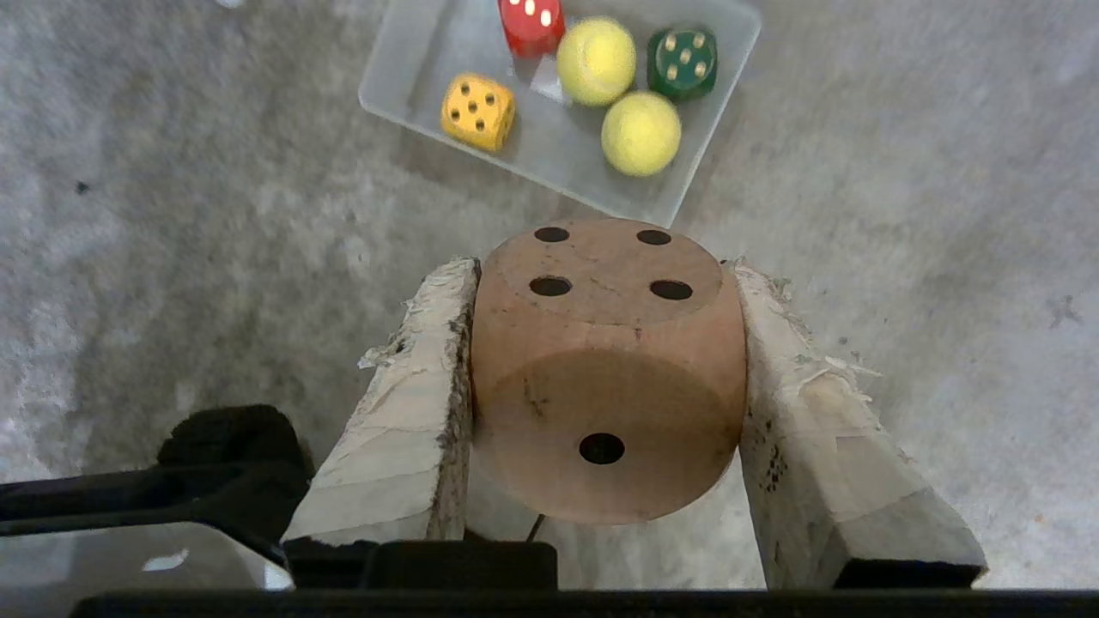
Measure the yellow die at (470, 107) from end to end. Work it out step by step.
Actual size ≈ 5.7 cm
Edges: (445, 97), (512, 124)
Size in the image = √((512 − 445)² + (124 − 97)²) = 72 px
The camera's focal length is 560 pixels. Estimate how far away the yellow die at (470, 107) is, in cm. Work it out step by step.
Distance from the camera = focal length × actual size / size in the image = 560 × 5.7 / 72 = 44.3 cm
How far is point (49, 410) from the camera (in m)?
0.562
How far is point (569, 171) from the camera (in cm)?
49.3
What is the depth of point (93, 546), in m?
0.301
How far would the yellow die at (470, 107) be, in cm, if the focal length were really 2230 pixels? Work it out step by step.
Distance from the camera = focal length × actual size / size in the image = 2230 × 5.7 / 72 = 176.5 cm
